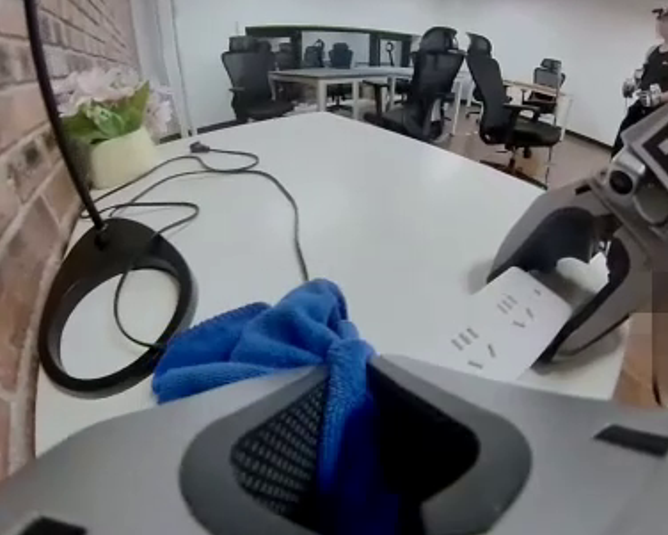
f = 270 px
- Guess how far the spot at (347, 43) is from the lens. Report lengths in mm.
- 3110 millimetres
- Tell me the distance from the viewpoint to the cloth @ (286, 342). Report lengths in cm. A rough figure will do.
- 12 centimetres
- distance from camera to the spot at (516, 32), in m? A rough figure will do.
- 2.77 metres
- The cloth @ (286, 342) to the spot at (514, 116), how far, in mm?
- 2039 millimetres
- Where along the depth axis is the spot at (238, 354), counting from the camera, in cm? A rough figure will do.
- 12 centimetres
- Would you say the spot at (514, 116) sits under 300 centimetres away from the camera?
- Yes
